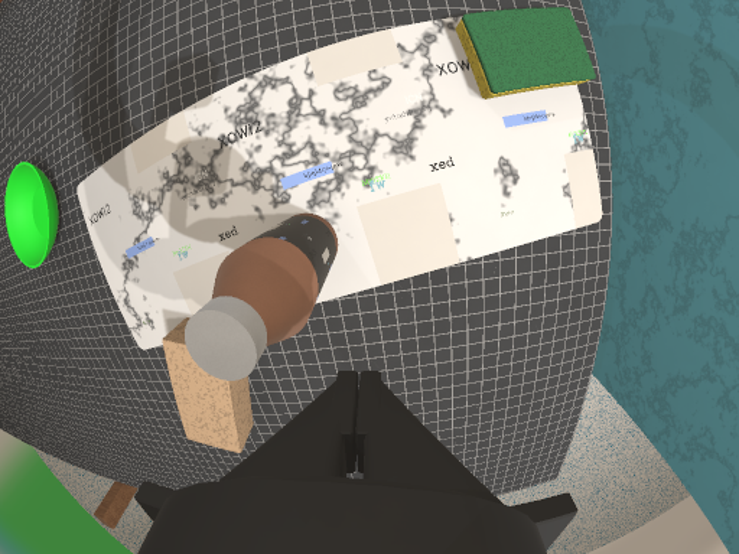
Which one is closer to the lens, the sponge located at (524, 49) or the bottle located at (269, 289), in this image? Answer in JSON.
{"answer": "bottle"}
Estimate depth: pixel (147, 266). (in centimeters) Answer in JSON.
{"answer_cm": 27.1}
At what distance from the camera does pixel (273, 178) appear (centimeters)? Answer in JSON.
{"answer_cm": 24.5}
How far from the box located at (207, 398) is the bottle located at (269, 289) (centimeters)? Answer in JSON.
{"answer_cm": 20.5}
